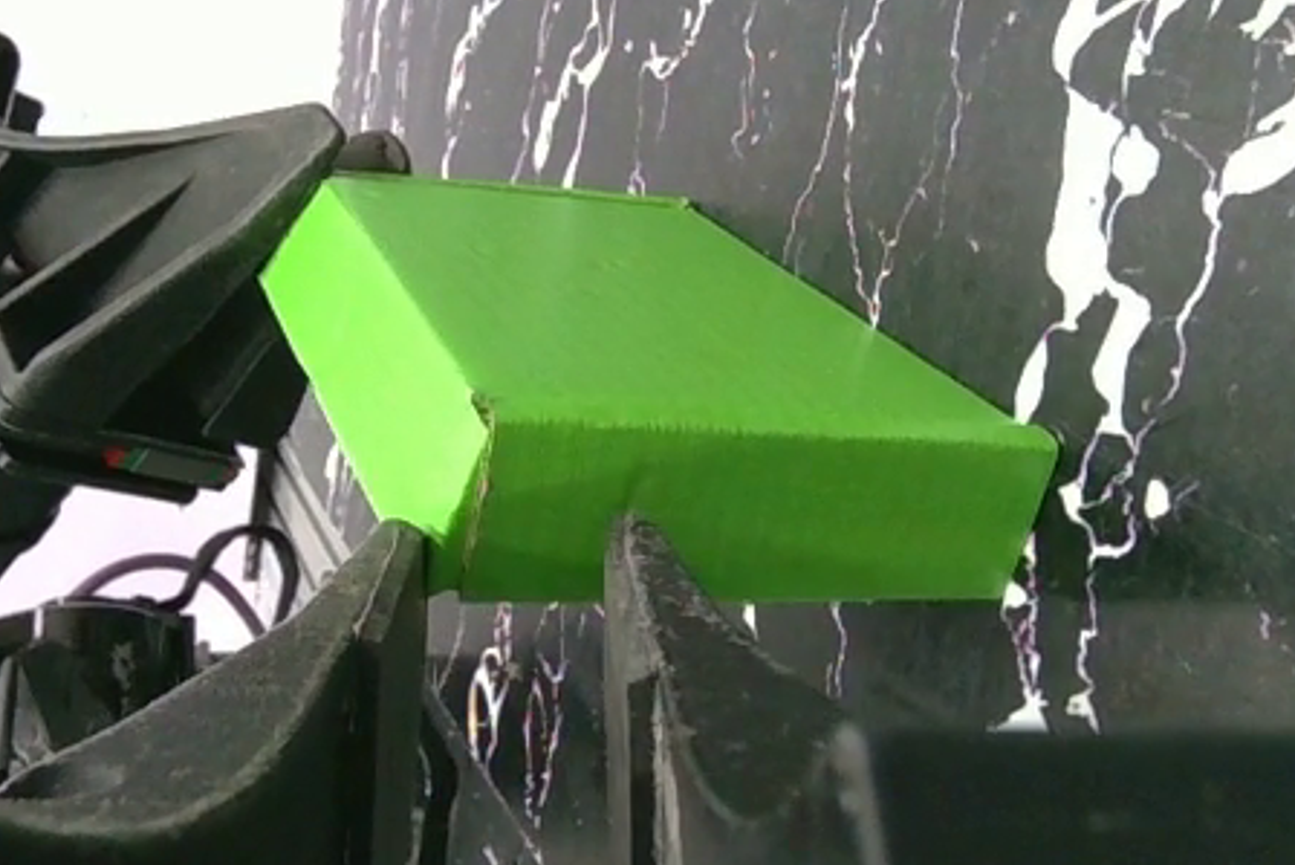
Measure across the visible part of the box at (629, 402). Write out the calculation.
Real size ≈ 10.9 cm
Edge pixels: (311, 378), (1046, 435)
Size in pixels = √((1046 - 311)² + (435 - 378)²) = 737 px
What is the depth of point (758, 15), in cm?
25.4
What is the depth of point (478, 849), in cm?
37.4
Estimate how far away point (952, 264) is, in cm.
19.2
